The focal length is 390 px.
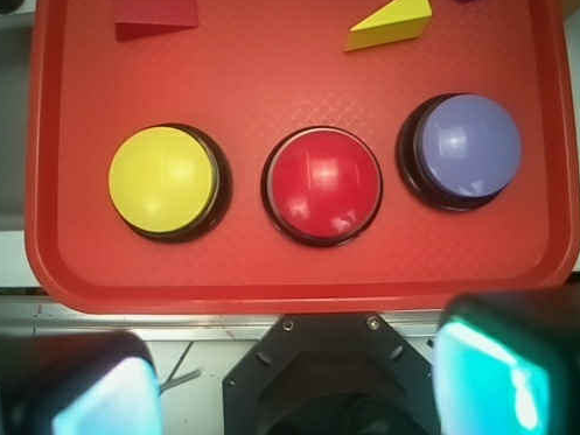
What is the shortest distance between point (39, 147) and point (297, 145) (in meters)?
0.193

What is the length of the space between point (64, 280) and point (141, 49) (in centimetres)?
18.6

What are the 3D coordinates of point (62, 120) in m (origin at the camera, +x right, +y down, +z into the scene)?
(-0.178, -0.075, 0.295)

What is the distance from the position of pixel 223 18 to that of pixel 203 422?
0.312 meters

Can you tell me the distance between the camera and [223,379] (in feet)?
0.884

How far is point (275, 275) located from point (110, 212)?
0.440ft

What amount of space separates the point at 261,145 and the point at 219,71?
67 millimetres

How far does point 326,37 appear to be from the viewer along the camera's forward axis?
0.297 meters

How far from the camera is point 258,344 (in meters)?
0.269

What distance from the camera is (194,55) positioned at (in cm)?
29.7

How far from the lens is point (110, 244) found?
29.0 centimetres

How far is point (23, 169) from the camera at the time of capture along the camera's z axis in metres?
0.300

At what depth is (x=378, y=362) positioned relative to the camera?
0.846ft

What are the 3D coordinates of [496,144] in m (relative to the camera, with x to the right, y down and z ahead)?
(0.142, -0.051, 0.256)

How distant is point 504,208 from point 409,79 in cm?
12.5

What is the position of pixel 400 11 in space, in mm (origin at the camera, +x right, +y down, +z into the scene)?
(79, -147, 266)

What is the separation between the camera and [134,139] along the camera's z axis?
0.841ft

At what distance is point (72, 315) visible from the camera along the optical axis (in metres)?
0.291
